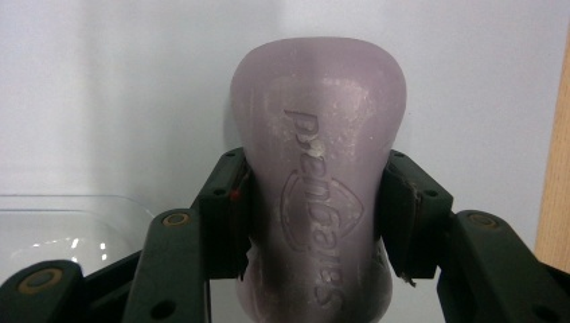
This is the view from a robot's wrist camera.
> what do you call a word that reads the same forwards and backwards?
It's called a palindrome.
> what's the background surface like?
It's a plain, smooth, whitish surface.
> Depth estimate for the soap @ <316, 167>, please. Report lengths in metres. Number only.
0.067
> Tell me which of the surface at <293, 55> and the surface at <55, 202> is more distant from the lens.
surface at <55, 202>
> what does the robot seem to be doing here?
Gripping a bar of soap
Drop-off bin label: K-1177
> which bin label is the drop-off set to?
The drop-off bin label is K-1177.
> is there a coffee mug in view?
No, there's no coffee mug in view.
